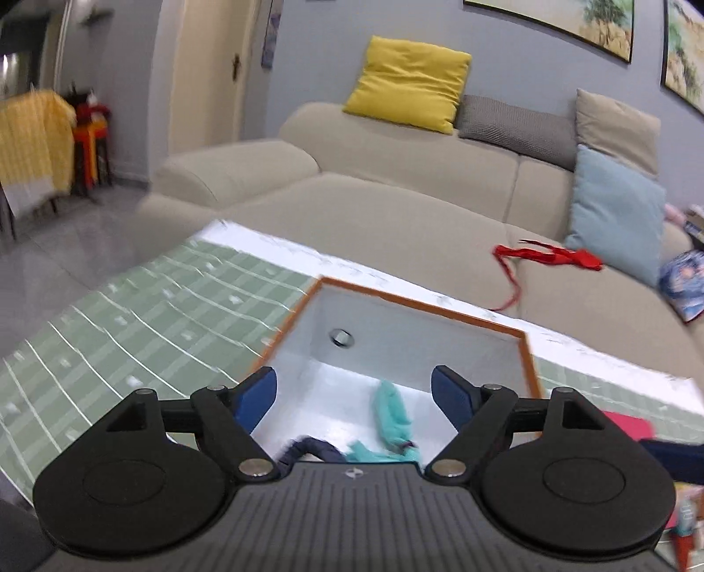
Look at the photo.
Of the red ribbon at pixel [550, 257] and the teal soft toy at pixel [391, 418], the shallower in depth is the teal soft toy.
As the crow flies, the point at [319, 390] to the beige sofa at pixel [396, 211] is 0.652 m.
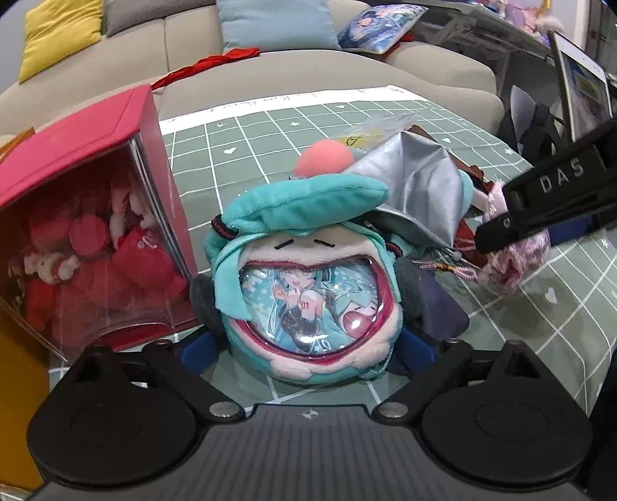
Of the point at [515, 121] and the red box at pixel [89, 216], the shallower in depth is the red box at pixel [89, 216].
As the crow flies, the red box at pixel [89, 216] to the beige sofa at pixel [270, 66] is 0.695 m.
